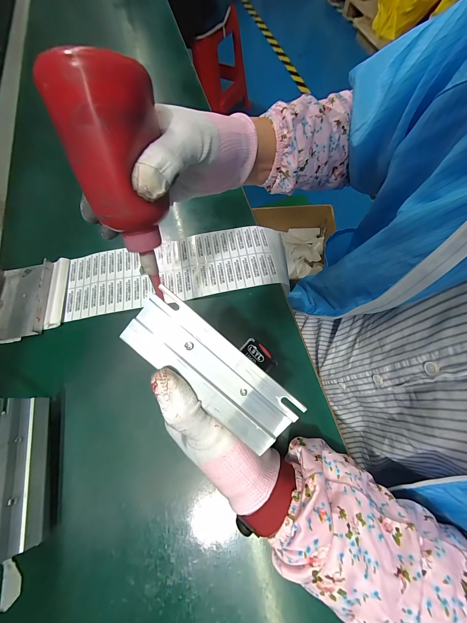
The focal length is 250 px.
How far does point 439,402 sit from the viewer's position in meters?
0.196

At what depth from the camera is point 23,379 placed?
12.07 inches

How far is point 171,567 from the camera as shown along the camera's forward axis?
0.231m

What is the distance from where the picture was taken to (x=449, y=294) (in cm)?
18.9

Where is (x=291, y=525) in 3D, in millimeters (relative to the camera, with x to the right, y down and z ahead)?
(42, 155, 179)

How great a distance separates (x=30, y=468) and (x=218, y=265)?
0.304 m

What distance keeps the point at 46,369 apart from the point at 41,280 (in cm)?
12.7

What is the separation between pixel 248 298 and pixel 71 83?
249mm

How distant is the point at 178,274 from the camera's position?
35.3 cm

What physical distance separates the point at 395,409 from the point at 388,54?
1.186ft

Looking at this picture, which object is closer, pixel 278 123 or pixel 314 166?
pixel 278 123

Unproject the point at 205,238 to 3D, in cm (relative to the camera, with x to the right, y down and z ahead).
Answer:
(-4.2, -10.9, 36.6)

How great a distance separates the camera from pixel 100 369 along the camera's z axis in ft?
1.015

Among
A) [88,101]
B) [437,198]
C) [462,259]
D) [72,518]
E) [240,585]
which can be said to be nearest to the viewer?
[88,101]

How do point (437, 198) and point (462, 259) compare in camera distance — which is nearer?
point (462, 259)

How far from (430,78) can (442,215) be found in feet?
0.342

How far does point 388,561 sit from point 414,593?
0.063ft

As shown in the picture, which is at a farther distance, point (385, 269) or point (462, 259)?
point (385, 269)

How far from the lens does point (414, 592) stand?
0.163m

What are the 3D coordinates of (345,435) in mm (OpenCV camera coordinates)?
(167, 186, 368)

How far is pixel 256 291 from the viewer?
0.332 metres

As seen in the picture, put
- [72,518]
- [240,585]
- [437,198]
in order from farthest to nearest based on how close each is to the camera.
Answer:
1. [72,518]
2. [240,585]
3. [437,198]

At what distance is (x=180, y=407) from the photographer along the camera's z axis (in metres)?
0.161
